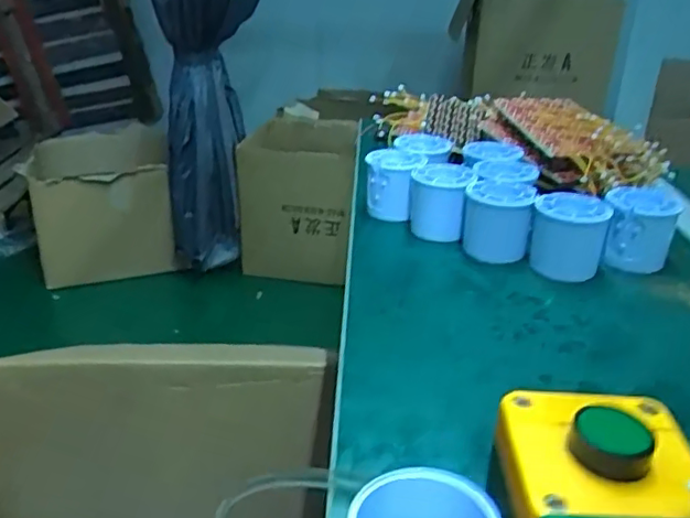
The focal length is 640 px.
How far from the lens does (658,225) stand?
1.618 ft

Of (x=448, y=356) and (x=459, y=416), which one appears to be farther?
(x=448, y=356)

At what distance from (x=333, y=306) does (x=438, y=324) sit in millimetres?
1603

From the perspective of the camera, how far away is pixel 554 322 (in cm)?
43.5

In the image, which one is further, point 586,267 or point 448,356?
point 586,267

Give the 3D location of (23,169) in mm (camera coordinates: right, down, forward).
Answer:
(-936, -262, 1858)

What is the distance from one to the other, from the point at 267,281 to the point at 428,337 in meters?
1.726

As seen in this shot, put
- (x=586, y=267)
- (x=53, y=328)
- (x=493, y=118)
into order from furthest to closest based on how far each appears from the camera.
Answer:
(x=53, y=328) > (x=493, y=118) > (x=586, y=267)

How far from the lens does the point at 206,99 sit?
1837 millimetres

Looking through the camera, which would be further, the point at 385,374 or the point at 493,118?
the point at 493,118

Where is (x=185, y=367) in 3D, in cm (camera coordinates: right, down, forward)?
(-22.6, 15.4, 90.3)

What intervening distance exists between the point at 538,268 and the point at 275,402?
1.662 feet

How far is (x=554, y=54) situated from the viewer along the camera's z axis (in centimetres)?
211.6

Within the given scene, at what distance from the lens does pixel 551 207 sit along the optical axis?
1.614ft

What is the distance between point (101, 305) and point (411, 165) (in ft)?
5.933

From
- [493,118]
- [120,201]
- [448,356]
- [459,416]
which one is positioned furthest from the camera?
[120,201]

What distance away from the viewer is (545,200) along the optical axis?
50.2cm

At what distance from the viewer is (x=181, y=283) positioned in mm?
2096

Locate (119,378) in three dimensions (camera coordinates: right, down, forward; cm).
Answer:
(-31.9, 16.9, 90.1)

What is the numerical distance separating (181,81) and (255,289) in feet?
2.214

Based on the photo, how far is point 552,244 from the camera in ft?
1.609

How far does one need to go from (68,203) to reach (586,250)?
67.55 inches

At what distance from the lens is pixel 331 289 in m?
2.036
